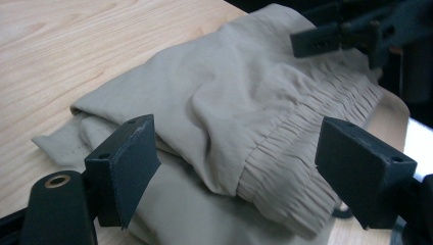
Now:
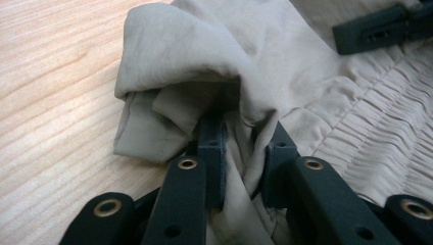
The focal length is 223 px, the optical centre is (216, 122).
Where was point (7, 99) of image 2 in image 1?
[52, 104]
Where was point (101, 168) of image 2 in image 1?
hidden
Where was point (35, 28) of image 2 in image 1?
[65, 55]
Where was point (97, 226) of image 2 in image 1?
on the gripper
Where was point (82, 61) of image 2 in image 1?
[100, 78]
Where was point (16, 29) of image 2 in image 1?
[52, 57]
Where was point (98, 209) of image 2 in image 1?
on the gripper
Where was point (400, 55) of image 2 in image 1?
[329, 67]
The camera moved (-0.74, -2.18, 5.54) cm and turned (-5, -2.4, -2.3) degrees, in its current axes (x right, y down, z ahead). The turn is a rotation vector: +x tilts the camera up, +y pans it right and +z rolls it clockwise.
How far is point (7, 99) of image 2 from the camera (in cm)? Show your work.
In image 1: (52, 104)
Lens distortion: small
With the camera's turn undone = (52, 104) rotated by (5, 2.4, 2.3) degrees = (65, 79)
Disparity in x = 65 − 7 = 58 px
Pixels from centre = 65 − 216 = -151 px
Depth = (focal length × move right − pixels from centre × move ahead) ÷ disparity = (223 × (-0.74) − (-151) × 5.54) ÷ 58 = (-165.02 − (-836.54)) ÷ 58 = 671.52 ÷ 58 = 11.6 cm
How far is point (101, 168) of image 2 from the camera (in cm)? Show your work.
In image 1: hidden, so can't triangulate
Depth by eye ≈ 10.6 cm
